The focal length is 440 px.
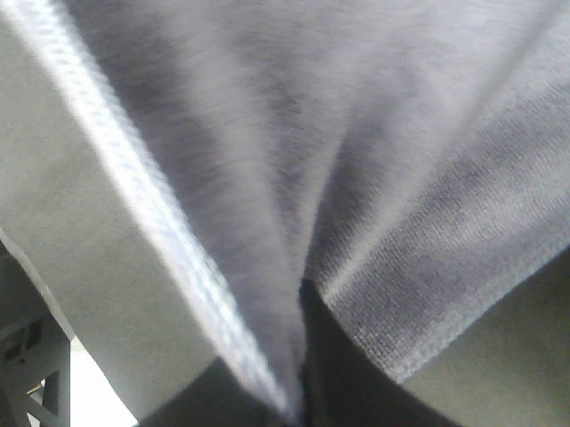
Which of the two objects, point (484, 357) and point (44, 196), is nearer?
point (484, 357)

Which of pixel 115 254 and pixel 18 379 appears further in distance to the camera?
pixel 18 379

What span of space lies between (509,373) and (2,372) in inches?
18.20

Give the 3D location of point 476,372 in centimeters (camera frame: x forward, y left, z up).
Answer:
(20.8, -8.8, -8.1)

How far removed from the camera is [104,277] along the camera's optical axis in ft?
0.90

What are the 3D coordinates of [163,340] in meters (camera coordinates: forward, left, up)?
(0.269, 0.073, -0.086)

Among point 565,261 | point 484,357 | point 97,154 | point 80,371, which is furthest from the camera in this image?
point 80,371

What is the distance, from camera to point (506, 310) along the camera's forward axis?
0.20 m

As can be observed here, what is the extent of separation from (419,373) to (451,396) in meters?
0.02

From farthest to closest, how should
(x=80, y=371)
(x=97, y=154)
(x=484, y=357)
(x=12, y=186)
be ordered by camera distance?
(x=80, y=371) → (x=12, y=186) → (x=97, y=154) → (x=484, y=357)

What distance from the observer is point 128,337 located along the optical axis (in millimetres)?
278

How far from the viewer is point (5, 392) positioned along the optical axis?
0.43 metres

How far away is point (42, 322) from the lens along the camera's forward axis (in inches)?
21.36

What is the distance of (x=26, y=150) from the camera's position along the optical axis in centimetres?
27.0

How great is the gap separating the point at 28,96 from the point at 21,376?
33.9 centimetres

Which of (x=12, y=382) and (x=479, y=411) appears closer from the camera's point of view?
(x=479, y=411)

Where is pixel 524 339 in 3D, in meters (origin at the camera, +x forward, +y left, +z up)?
(0.197, -0.105, -0.062)

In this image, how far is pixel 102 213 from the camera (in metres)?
0.26

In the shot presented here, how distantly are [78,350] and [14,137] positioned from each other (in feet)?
1.27

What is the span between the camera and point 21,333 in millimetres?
505

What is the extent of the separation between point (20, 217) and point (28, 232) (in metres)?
0.01

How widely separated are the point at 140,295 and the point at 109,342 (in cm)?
4.6

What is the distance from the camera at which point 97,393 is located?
577mm
